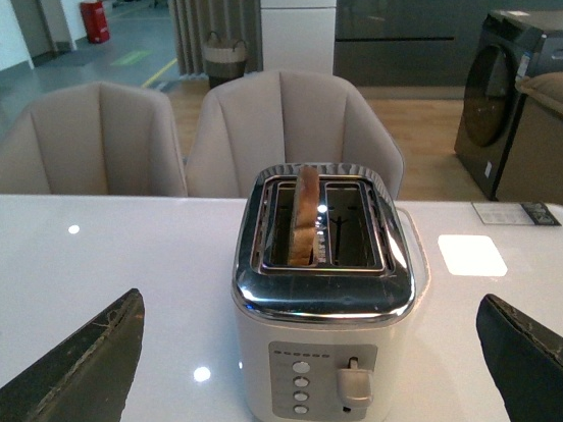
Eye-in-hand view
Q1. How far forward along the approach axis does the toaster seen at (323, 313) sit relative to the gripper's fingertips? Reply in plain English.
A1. The remaining forward travel before the fingers are even with the toaster seen at (323, 313) is 14.7 cm.

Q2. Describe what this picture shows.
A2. A toaster with a slice of bread in one slot stands on a white table between two dark gripper fingers, with beige chairs and a dark front-loading machine behind it.

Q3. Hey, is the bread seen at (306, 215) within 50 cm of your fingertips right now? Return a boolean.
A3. true

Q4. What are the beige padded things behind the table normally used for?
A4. They are chairs, which are used for sitting on.

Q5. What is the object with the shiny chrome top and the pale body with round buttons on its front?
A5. It is a toaster.

